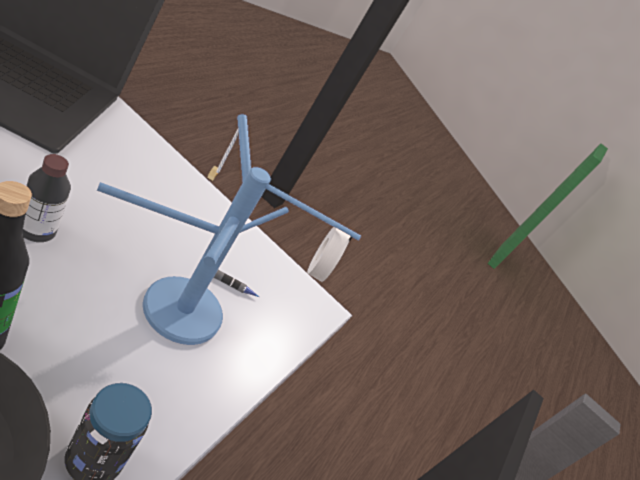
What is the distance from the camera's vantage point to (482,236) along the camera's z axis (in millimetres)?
3285

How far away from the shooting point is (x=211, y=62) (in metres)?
3.138

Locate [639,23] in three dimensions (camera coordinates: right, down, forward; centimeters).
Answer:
(170.5, -115.5, 314.2)

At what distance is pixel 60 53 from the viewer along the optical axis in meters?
1.094

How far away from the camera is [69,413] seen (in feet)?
2.186

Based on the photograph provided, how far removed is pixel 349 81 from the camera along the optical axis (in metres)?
2.128

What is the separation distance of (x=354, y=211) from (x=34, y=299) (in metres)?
2.133

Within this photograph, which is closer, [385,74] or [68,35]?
[68,35]

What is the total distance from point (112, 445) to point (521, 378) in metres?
2.261

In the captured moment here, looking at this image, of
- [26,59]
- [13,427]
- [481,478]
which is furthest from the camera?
[26,59]

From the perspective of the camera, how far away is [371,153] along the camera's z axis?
3324 mm

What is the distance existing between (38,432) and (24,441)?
0.020 m

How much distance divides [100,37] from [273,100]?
2.134 metres

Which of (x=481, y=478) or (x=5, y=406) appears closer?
(x=5, y=406)

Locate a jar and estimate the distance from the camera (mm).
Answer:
(108, 432), 557 mm

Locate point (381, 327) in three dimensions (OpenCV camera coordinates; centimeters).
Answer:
(24.0, 34.2, 230.0)

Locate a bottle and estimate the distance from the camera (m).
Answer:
(47, 199), 0.759 m

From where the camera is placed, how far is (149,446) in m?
0.685

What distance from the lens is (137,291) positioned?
2.735ft
